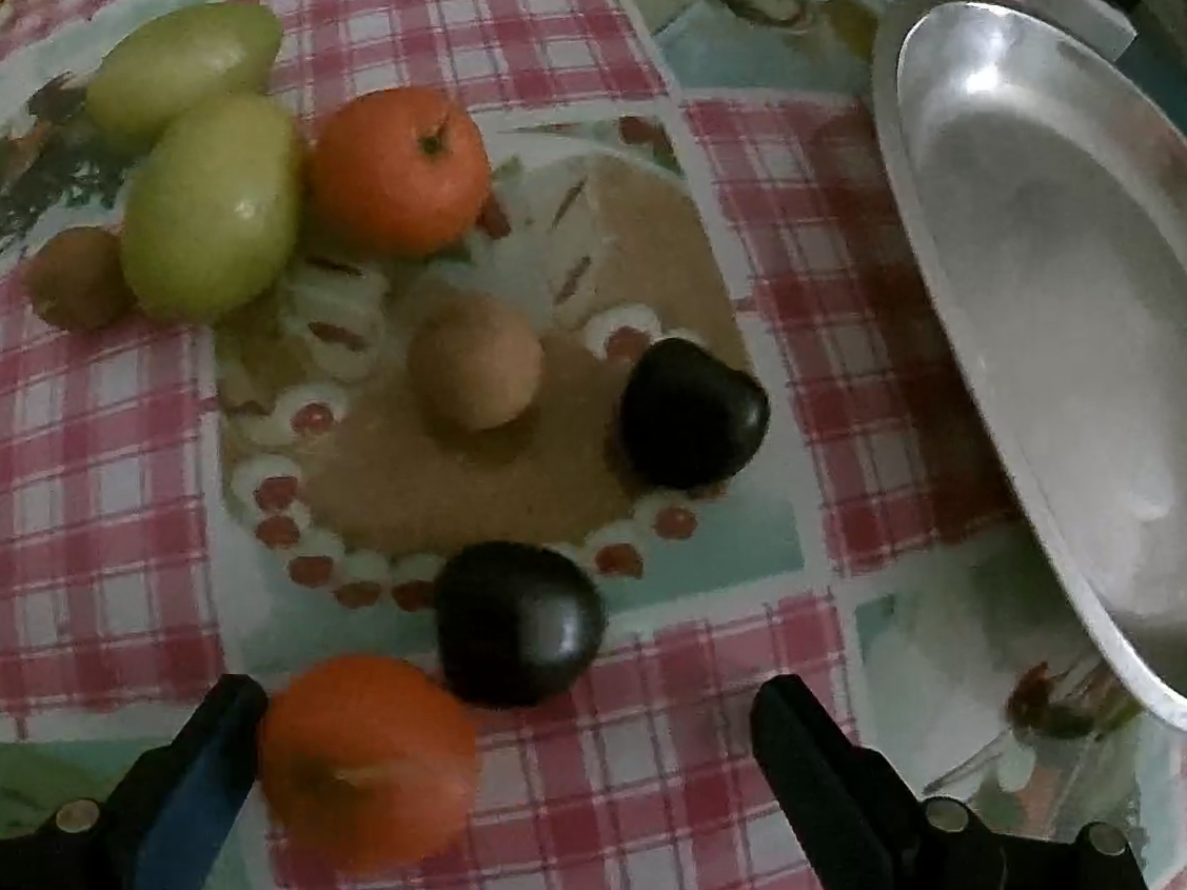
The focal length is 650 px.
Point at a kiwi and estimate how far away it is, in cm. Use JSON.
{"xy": [474, 361], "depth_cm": 10.7}
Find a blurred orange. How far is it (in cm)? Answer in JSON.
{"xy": [368, 765], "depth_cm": 8.6}
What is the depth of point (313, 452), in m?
0.126
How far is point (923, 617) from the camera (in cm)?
11.7
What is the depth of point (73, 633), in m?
0.120
